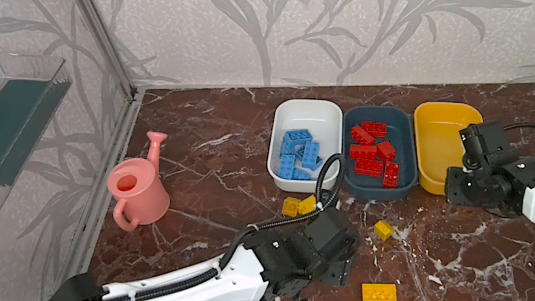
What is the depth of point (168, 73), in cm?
123.3
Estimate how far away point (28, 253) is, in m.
0.869
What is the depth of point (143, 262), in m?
0.924
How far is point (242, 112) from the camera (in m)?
1.193
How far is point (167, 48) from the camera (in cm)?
116.8
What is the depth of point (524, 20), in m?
1.118
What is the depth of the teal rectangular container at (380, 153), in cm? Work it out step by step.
Real span: about 22.9 cm
Edge pixels: (380, 106), (380, 200)
Span in the image = 200 - 106 = 94 px
Focal length: about 450 px
Distance from the camera = focal length * real span / span in the image = 450 * 22.9 / 94 = 109.6 cm
